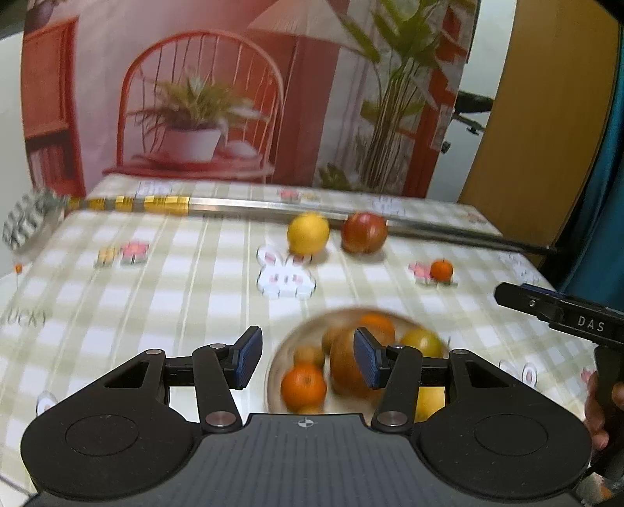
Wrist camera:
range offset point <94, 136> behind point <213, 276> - 20.1 centimetres
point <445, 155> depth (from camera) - 103.2 centimetres
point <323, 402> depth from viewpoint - 21.8 centimetres
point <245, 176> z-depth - 73.6 centimetres
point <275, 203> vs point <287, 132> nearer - point <275, 203>
